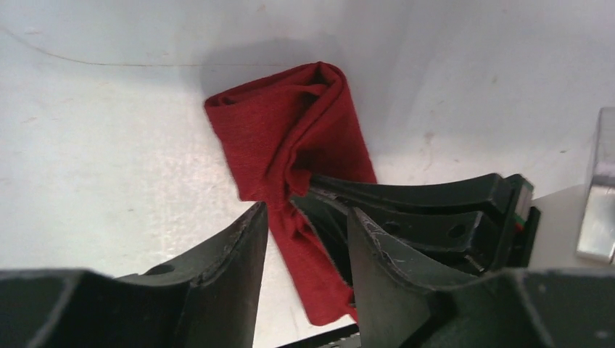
Does the spot at pixel x=218, y=328 lie farther from the camera than the spot at pixel x=477, y=164? Write 1 for yes and 0 for no.
Answer: 0
which one is more distant the spot at pixel x=100, y=72 or the spot at pixel x=227, y=94
Answer: The spot at pixel x=227, y=94
Say which is more distant from the camera: the spot at pixel x=428, y=118 or the spot at pixel x=252, y=130.
Answer: The spot at pixel x=428, y=118
is the camera less than 11 centimetres away from the spot at pixel x=279, y=61
Write 1 for yes and 0 for no.
Answer: 0
Please determine how far apart the spot at pixel x=100, y=72 and the spot at pixel x=428, y=118 are. Round it. Spell it out.
Answer: Twenty-two centimetres
